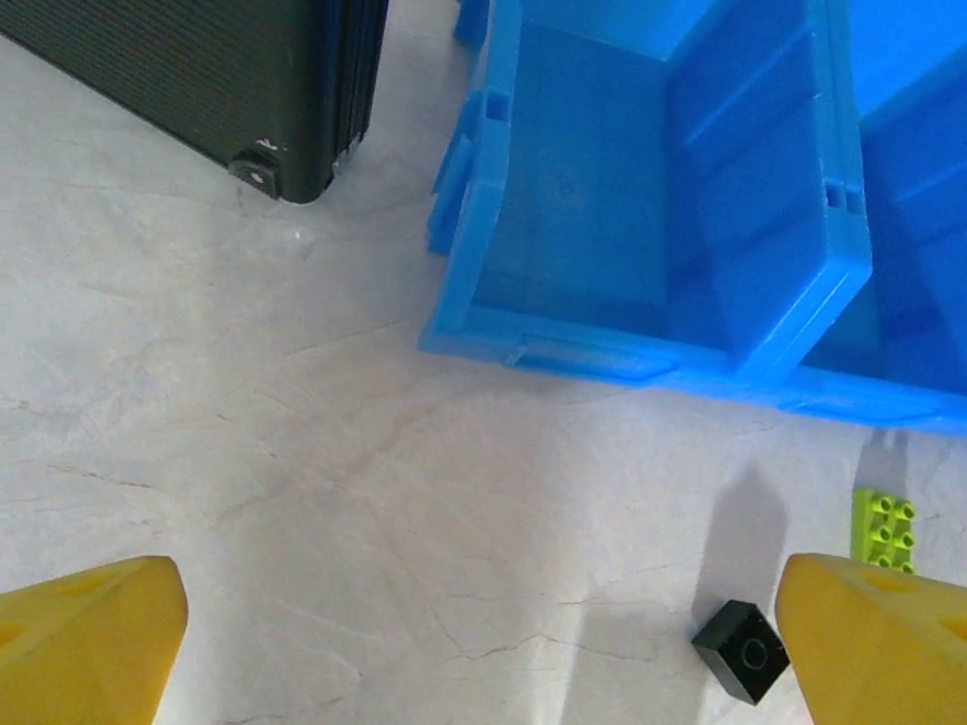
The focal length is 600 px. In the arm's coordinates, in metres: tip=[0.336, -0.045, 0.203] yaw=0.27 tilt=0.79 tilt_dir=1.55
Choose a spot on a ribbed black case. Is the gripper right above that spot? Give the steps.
Ribbed black case: at (263, 83)
Where the gripper would land: (362, 562)
Error right in the image ≈ -0.051 m
Error up in the image ≈ 0.156 m
Image right, in the arm's axes = (cos(yaw), sin(yaw)) = (cos(0.27), sin(0.27)) = (0.964, 0.267)
Image up, in the arm's axes = (-sin(yaw), cos(yaw)) = (-0.267, 0.964)
Move = error right * image right + error up * image up = -0.051 * (0.964, 0.267) + 0.156 * (-0.267, 0.964) = (-0.091, 0.137) m
New position = tip + move = (0.336, -0.045) + (-0.091, 0.137) = (0.245, 0.092) m
Distance to move = sqrt((-0.091)^2 + 0.137^2) = 0.164 m
Lined up (within 0.02 m)? 0.164 >= 0.02, so no
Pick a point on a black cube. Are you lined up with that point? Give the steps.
Black cube: at (741, 648)
Where the gripper would land: (362, 562)
Error right in the image ≈ 0.174 m
Error up in the image ≈ -0.041 m
Image right, in the arm's axes = (cos(yaw), sin(yaw)) = (cos(0.27), sin(0.27)) = (0.964, 0.267)
Image up, in the arm's axes = (-sin(yaw), cos(yaw)) = (-0.267, 0.964)
Move = error right * image right + error up * image up = 0.174 * (0.964, 0.267) + (-0.041) * (-0.267, 0.964) = (0.179, 0.007) m
New position = tip + move = (0.336, -0.045) + (0.179, 0.007) = (0.515, -0.038) m
Distance to move = sqrt(0.179^2 + 0.007^2) = 0.179 m
Lined up (within 0.02 m)? 0.179 >= 0.02, so no
